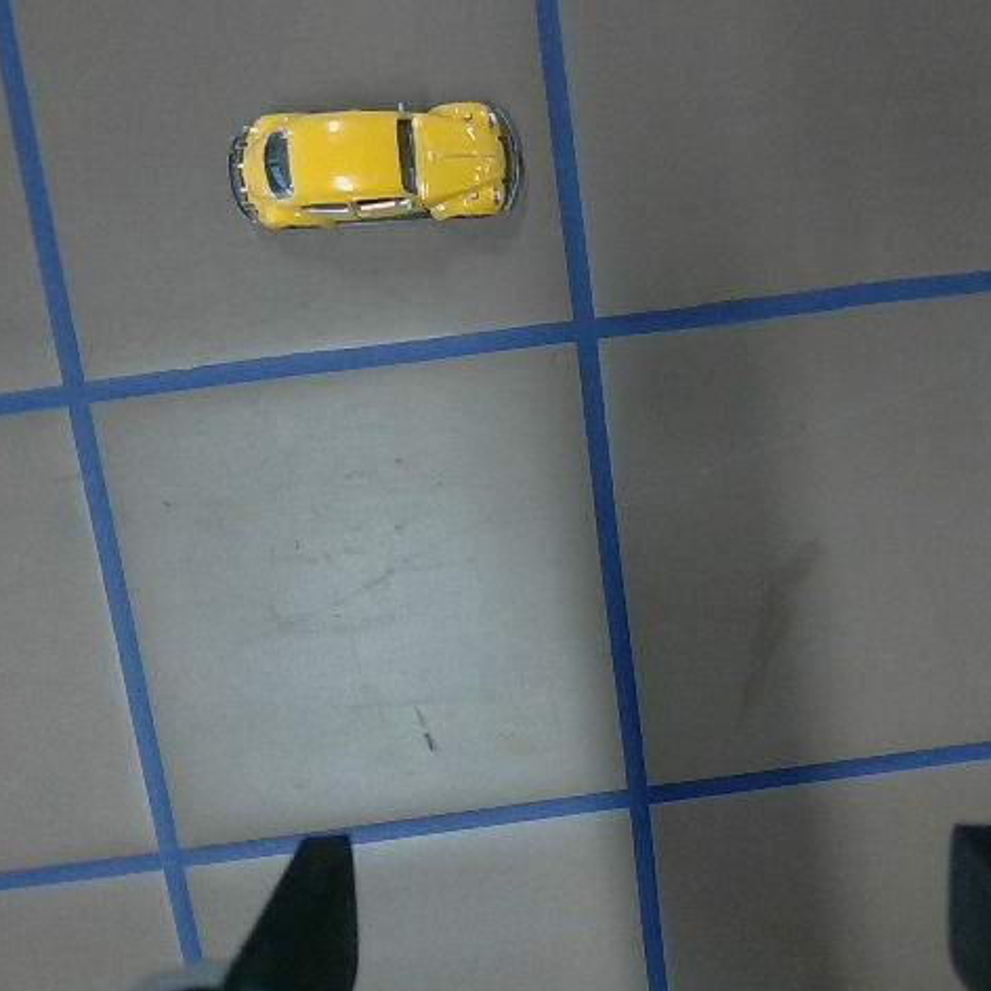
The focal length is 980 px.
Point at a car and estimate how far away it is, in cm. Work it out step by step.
Location: (307, 169)
Edge pixels: (229, 174), (519, 157)
Apparent size = √((519 - 229)² + (174 - 157)²) = 290 px
Physical size ≈ 12.7 cm
Depth = focal length × physical size / apparent size = 980 × 12.7 / 290 = 42.9 cm
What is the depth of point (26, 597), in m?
0.468
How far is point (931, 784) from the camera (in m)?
0.507
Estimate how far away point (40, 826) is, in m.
0.488
